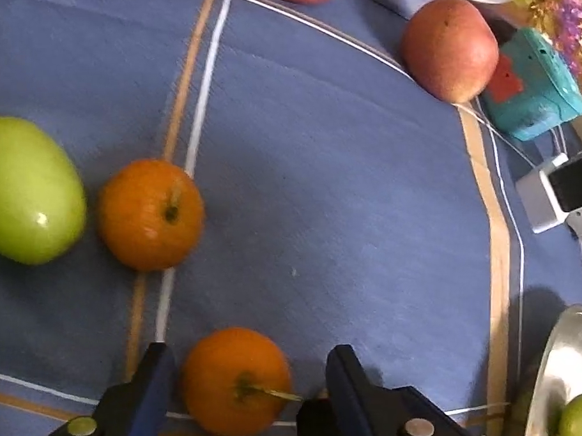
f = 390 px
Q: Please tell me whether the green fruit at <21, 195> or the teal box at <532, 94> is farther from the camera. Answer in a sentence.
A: It's the teal box.
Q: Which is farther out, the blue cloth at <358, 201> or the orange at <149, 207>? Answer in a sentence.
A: The blue cloth is more distant.
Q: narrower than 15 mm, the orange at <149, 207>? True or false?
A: False.
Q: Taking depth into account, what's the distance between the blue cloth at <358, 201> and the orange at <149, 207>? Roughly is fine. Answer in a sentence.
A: They're about 110 mm apart.
